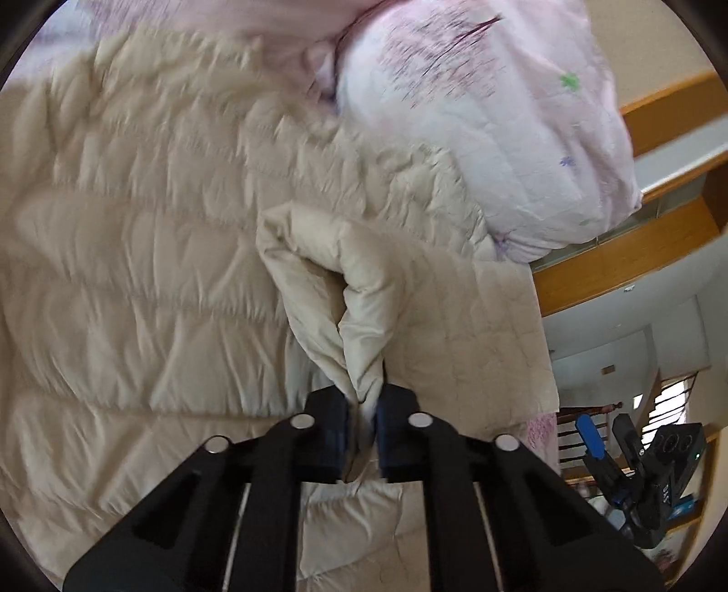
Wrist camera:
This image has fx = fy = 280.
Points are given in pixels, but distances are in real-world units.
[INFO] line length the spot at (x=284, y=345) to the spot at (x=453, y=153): 248 mm
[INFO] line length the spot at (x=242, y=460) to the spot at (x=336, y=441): 29 mm
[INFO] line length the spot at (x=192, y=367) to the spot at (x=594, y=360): 4912 mm
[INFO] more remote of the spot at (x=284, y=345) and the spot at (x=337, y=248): The spot at (x=284, y=345)
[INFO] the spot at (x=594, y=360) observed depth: 3193 mm
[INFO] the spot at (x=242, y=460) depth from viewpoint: 65 mm
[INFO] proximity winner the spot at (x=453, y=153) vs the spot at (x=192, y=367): The spot at (x=192, y=367)
